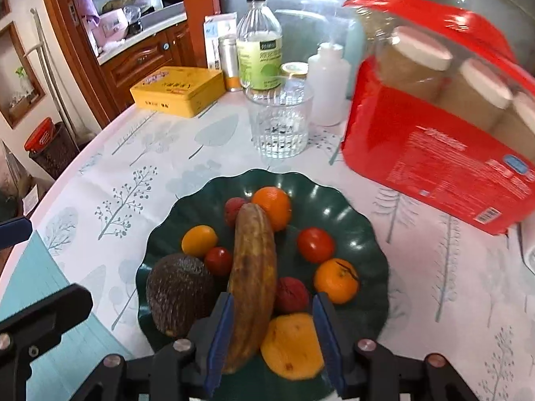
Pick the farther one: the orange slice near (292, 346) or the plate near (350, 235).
the plate
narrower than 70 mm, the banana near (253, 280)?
yes
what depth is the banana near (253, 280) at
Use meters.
approximately 0.17 m
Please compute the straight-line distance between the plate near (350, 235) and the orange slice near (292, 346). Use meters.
approximately 0.13 m
